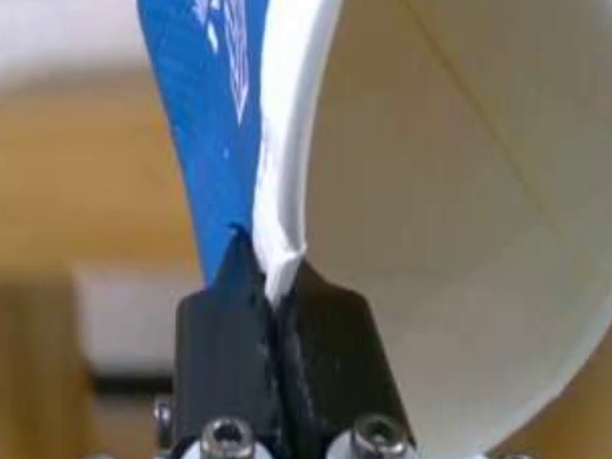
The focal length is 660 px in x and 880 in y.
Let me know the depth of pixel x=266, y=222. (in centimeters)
13.0 centimeters
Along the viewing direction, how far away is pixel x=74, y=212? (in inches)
18.0 inches
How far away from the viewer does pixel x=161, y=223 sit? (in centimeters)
46.2 centimeters
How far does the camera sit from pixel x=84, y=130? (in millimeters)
447 millimeters
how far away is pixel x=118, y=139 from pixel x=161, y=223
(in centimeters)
5.3 centimeters
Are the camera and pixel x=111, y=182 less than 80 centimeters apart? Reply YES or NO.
YES
